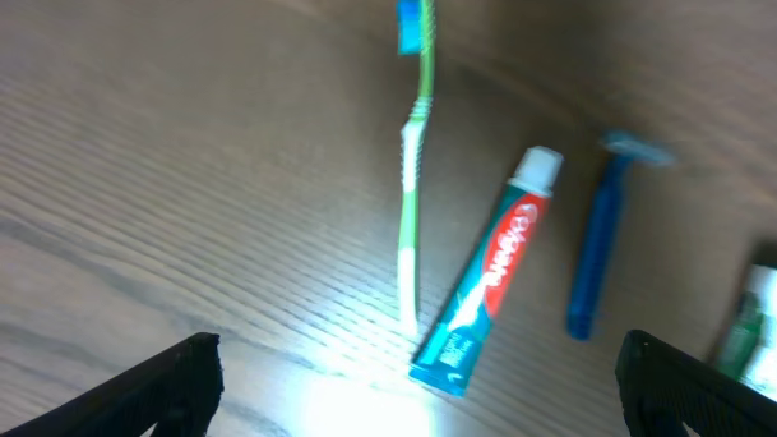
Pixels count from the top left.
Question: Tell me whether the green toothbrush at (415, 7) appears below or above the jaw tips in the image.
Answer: The green toothbrush at (415, 7) appears above the jaw tips in the image.

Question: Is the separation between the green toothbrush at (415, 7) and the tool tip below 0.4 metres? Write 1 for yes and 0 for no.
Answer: 1

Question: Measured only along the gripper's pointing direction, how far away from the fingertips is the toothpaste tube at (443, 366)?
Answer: Close to 98 millimetres.

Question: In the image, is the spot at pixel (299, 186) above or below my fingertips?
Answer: The spot at pixel (299, 186) appears above the fingertips in the image.

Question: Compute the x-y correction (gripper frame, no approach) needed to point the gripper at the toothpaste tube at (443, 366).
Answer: Move the gripper 19 millimetres right and 109 millimetres down.

